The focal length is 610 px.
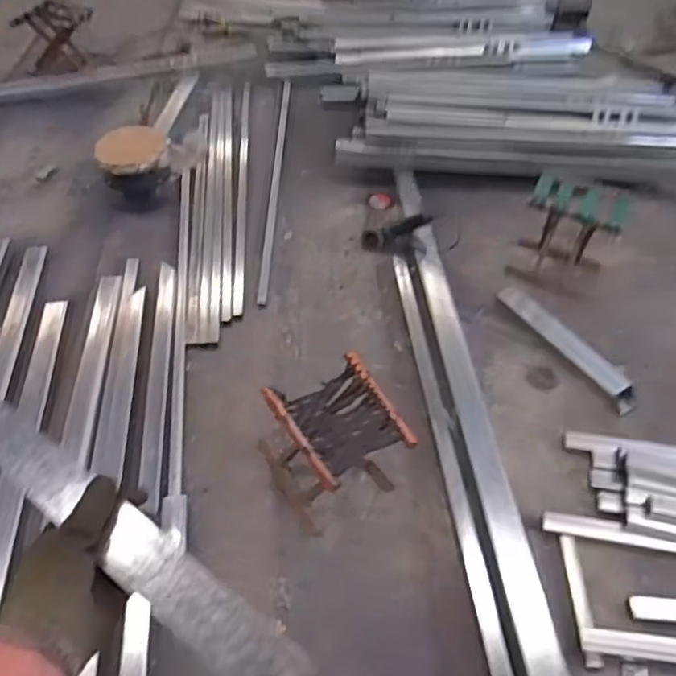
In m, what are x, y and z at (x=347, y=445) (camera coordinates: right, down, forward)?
(0.020, 0.237, 1.348)

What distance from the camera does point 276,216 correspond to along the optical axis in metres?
2.22

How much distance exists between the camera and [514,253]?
2.18 metres

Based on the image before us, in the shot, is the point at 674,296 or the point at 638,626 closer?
the point at 638,626

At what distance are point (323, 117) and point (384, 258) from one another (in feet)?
3.19

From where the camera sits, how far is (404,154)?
2367 millimetres

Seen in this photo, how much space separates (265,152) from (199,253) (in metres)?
0.65

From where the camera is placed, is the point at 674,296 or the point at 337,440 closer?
the point at 337,440

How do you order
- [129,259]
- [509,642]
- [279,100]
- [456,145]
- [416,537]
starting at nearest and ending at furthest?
[509,642] < [416,537] < [129,259] < [456,145] < [279,100]

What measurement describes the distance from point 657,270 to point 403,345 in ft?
3.97

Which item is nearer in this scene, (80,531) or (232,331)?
(80,531)

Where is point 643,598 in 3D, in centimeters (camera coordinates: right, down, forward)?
(69.9, 59.6, 139.9)

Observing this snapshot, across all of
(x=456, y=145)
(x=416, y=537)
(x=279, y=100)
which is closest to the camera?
(x=416, y=537)

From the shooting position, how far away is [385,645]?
1.32 m

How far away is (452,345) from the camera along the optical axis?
5.889 feet

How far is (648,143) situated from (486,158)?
23.67 inches

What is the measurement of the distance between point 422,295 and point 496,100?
1.15 meters

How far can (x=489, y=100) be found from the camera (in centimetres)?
257.1

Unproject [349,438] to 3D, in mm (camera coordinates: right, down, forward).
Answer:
(26, 225, 1365)

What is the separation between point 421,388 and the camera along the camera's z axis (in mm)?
1737

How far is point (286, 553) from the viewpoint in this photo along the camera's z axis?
4.644 feet

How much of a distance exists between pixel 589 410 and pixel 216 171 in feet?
5.18

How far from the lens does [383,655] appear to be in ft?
4.29
